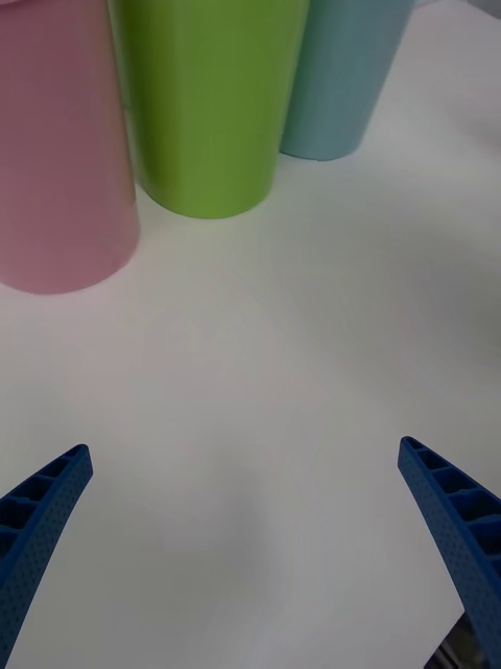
Input: The surface at (76, 327): how much farther than the pink bin located at (57, 157)? (in cm) A rough figure will do. Just the number.
Output: 9
Input: Say the depth of the surface at (272, 339). (in cm) A rough figure will do. Just the number.
Output: 36
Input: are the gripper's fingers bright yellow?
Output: no, they're dark blue
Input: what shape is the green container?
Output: round, like a tapered cylinder
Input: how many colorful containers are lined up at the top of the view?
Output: there are three containers.
